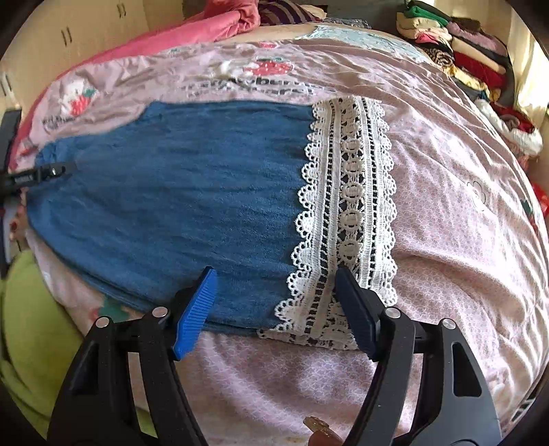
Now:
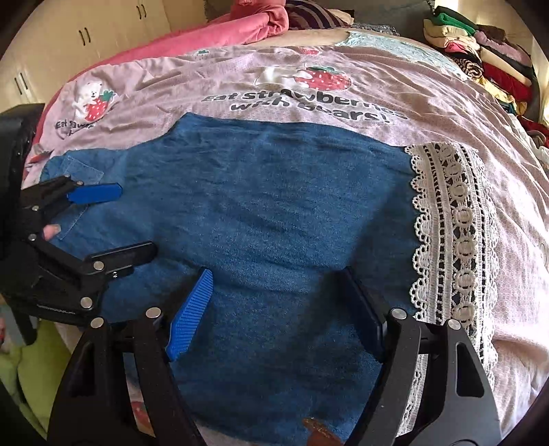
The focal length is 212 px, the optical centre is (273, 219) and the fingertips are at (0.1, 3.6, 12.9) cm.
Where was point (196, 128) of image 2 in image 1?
[159, 111]
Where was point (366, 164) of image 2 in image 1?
[271, 117]
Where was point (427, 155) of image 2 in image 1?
[330, 107]
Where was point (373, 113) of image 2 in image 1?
[300, 88]
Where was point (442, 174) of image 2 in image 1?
[339, 119]
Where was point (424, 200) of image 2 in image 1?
[318, 136]
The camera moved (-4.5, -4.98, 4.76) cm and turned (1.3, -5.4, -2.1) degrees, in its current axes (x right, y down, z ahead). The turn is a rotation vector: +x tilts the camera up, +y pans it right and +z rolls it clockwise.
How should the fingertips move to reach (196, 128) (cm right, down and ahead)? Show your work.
Match in image 1: (159, 111)
Lens distortion: too large to triangulate
Estimated depth ≈ 18.6 cm
Right of the camera ≈ -7.7 cm
Down from the camera ≈ -9.0 cm
Offset = (right, down, depth) − fingertips = (-7.7, -9.0, 18.6) − (0.1, 3.6, 12.9) = (-7.8, -12.6, 5.7) cm
Would the fingertips close on that exact spot? no
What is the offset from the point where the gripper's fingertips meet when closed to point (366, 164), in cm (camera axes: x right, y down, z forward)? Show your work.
Match in image 1: (271, 117)
Lens distortion: too large to triangulate
Estimated depth ≈ 13.1 cm
Right of the camera ≈ 6.3 cm
Down from the camera ≈ -3.7 cm
Offset = (right, down, depth) − fingertips = (6.3, -3.7, 13.1) − (0.1, 3.6, 12.9) = (6.2, -7.3, 0.2) cm
Would the fingertips close on that exact spot? no
